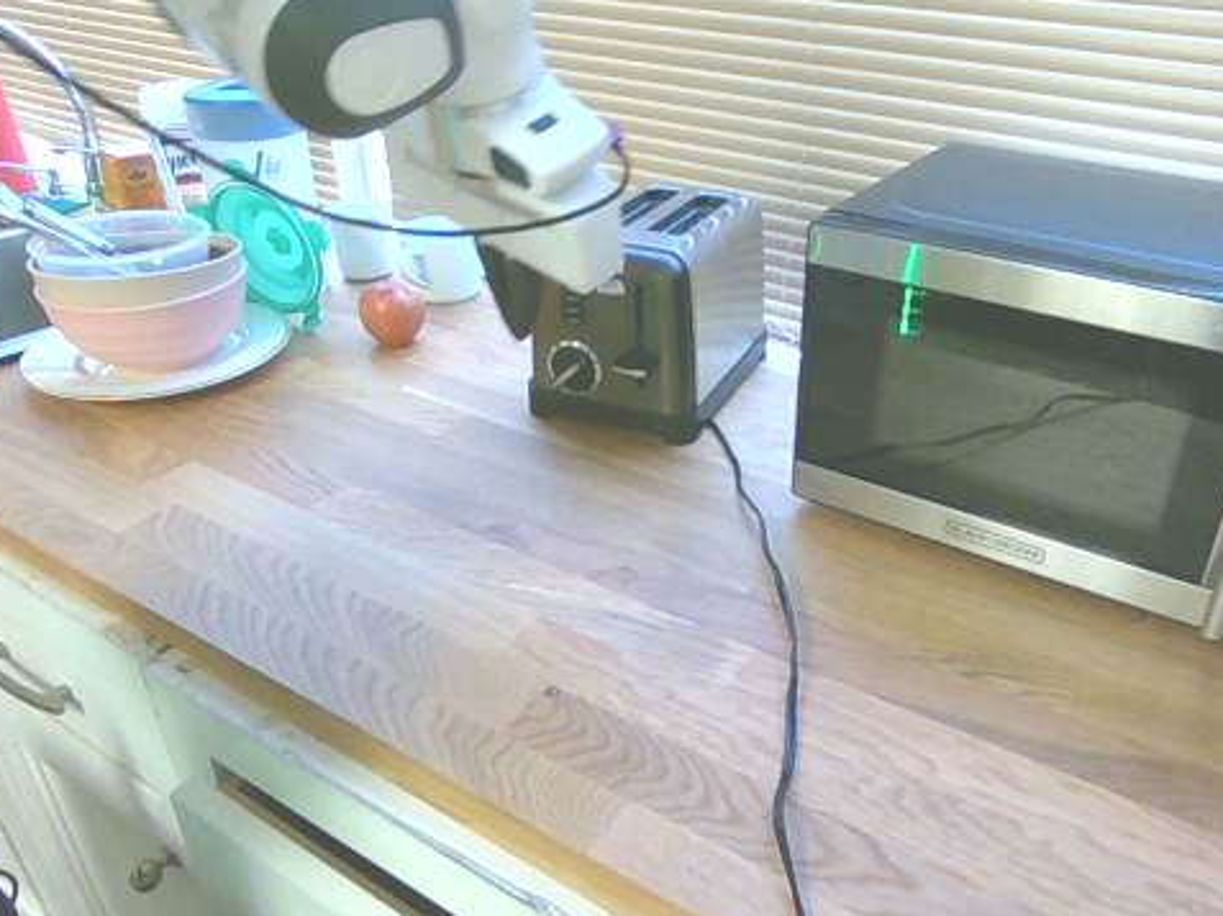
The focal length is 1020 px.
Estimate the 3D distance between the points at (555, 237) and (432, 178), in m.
0.12
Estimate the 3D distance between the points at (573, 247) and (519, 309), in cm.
12.8
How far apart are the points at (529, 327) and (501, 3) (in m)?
0.26
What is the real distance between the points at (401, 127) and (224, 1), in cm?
17.5
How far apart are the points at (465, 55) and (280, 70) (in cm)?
9.9
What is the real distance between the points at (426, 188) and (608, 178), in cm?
15.7
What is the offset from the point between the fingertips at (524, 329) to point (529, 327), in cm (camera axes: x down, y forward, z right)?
-0.1, -1.1, 0.6
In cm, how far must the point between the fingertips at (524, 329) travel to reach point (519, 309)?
3.7
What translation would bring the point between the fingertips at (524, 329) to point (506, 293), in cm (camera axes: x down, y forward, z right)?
-2.2, -3.7, -0.7
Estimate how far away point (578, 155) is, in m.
0.61
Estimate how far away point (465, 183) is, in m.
0.69
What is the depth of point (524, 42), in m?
0.60
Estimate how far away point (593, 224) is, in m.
0.64
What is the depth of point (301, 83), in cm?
51.1
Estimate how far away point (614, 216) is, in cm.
64.9
